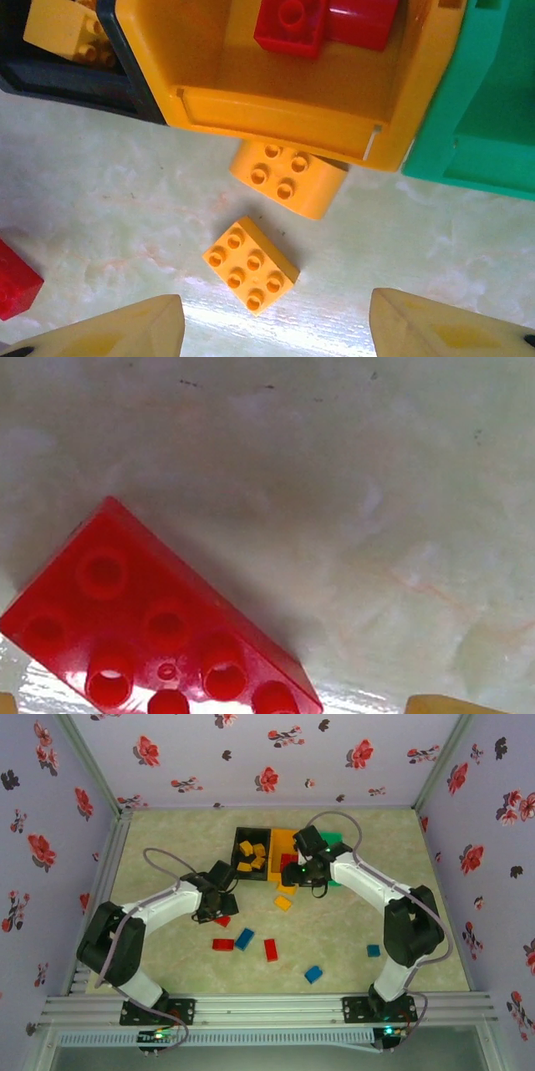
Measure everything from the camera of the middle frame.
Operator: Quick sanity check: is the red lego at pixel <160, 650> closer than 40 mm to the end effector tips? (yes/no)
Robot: yes
